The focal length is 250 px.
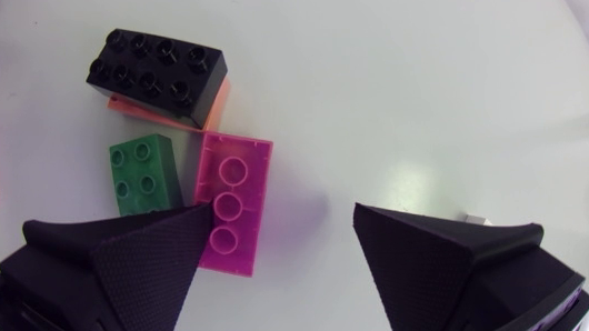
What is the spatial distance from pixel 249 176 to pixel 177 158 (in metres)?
0.047

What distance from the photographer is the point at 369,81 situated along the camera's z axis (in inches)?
5.40

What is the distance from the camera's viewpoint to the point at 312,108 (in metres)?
0.134

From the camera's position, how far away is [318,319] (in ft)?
0.430

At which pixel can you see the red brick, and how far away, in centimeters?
[232, 204], 11.0 centimeters

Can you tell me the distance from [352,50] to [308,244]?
11.4 cm

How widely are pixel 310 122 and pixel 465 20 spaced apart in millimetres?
162

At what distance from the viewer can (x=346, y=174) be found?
134mm

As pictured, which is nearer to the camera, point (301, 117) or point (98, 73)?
point (98, 73)

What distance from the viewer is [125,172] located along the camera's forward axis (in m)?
0.106

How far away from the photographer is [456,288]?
4.9cm

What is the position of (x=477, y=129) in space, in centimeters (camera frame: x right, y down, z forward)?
(12.9, -2.2, 14.3)

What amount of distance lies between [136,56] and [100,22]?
4.03 inches

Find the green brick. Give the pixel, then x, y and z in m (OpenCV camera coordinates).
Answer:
(145,173), at (-0.072, 0.005, 0.107)

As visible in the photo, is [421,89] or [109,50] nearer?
[109,50]

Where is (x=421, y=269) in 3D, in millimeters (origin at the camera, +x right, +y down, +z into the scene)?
(38, 32, 65)

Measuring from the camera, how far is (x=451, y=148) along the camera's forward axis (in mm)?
141

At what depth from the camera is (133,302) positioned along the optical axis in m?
0.051

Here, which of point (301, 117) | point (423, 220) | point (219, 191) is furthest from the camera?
point (301, 117)
